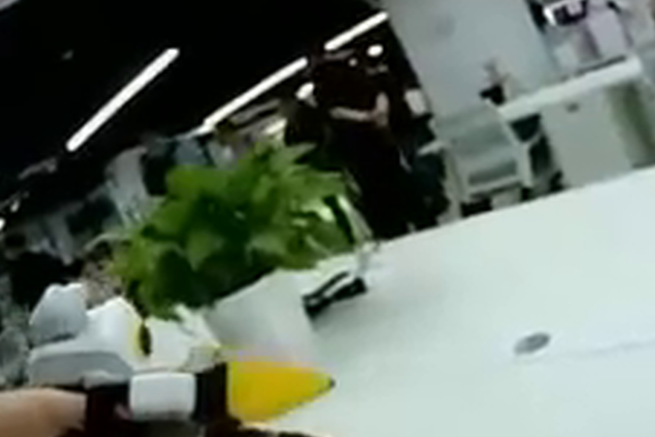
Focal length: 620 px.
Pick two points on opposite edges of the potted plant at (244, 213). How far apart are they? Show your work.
Real span ≈ 26.5 cm
Edge pixels: (206, 321), (267, 149)
Apparent span = sqrt((267 - 206)^2 + (321 - 149)^2) = 182 px
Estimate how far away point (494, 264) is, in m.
0.880
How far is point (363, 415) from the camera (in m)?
0.616
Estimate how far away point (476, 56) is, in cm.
546.8
